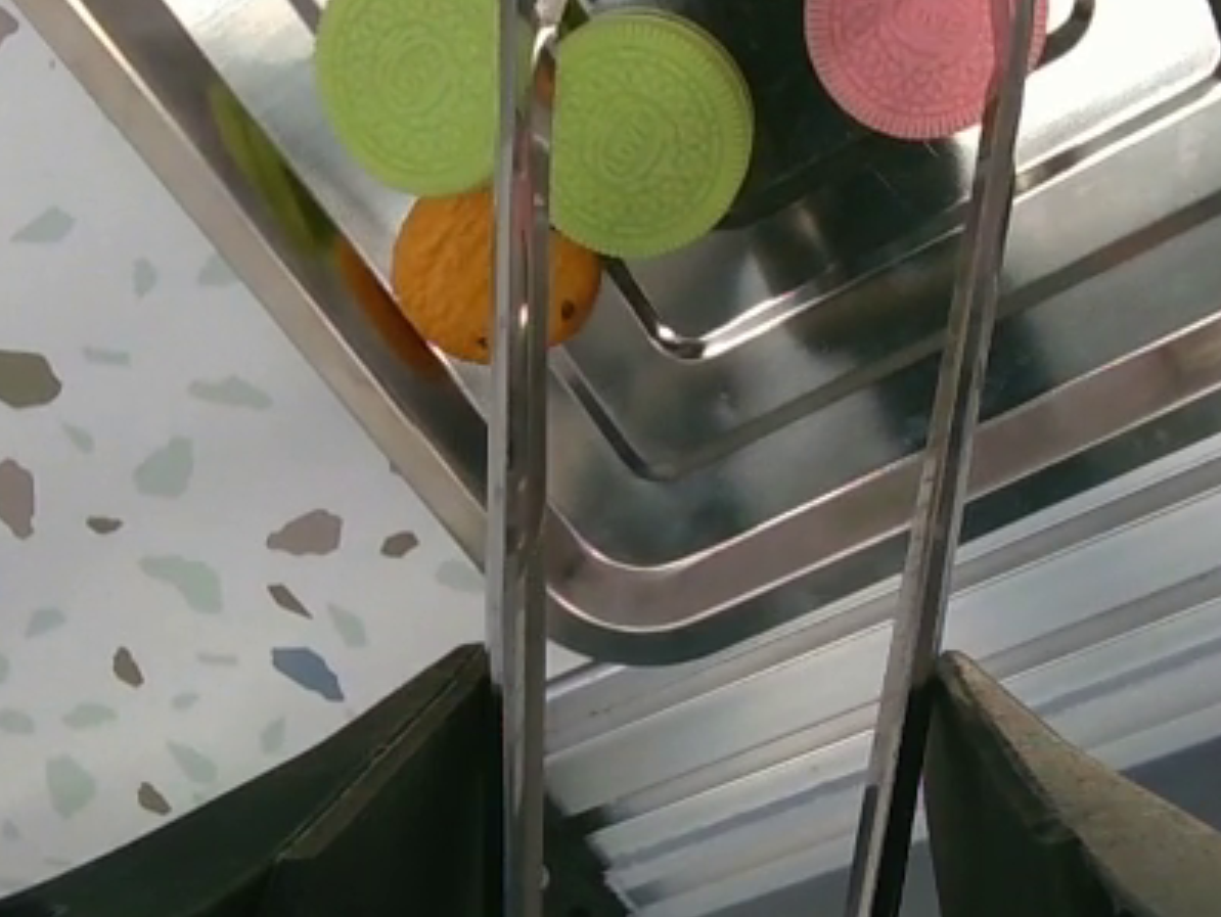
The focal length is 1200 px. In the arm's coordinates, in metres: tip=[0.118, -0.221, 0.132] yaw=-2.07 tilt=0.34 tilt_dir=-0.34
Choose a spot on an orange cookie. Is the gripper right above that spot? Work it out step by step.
Orange cookie: pixel (440, 265)
Spot straight below the gripper: (765, 312)
Error right in the picture ≈ -0.066 m
Error up in the picture ≈ 0.012 m
Picture right, in the arm's axes = (cos(yaw), sin(yaw)) = (cos(-2.07), sin(-2.07)) = (-0.479, -0.878)
Picture up, in the arm's axes = (-sin(yaw), cos(yaw)) = (0.878, -0.479)
Move = error right · picture right + error up · picture up = -0.066 · (-0.479, -0.878) + 0.012 · (0.878, -0.479) = (0.042, 0.052) m
New position = tip + move = (0.118, -0.221) + (0.042, 0.052) = (0.160, -0.169) m
Distance to move = √(0.042² + 0.052²) = 0.067 m
Lined up (within 0.02 m)? 0.067 ≥ 0.02, so no
